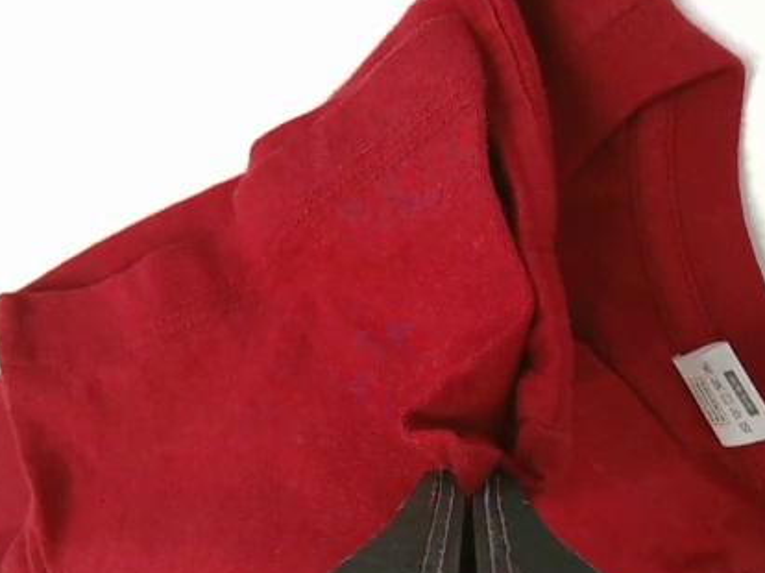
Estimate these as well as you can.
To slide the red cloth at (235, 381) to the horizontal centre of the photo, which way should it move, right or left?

Right

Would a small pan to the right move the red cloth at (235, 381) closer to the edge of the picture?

Yes

